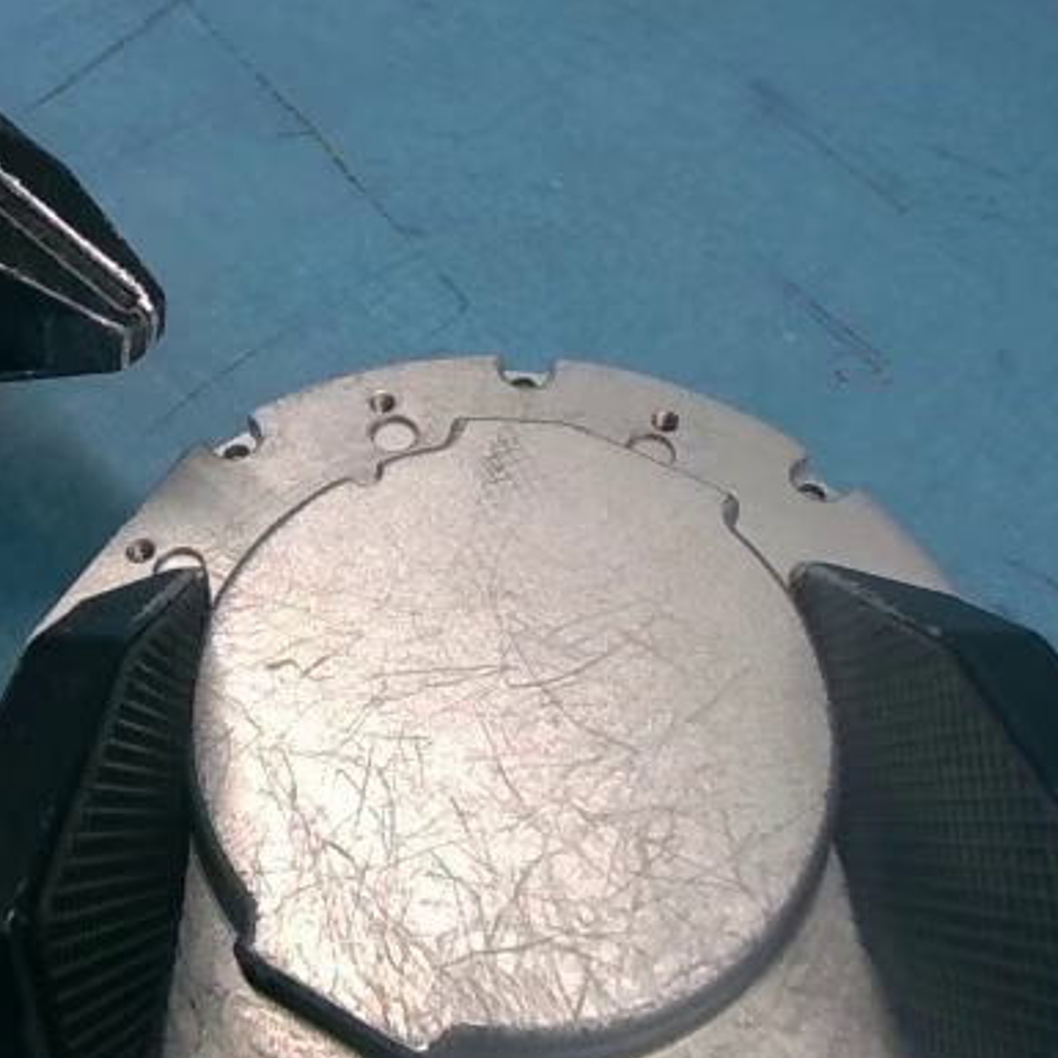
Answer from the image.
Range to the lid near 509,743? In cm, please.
roughly 9 centimeters
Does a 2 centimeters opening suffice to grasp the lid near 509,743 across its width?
no
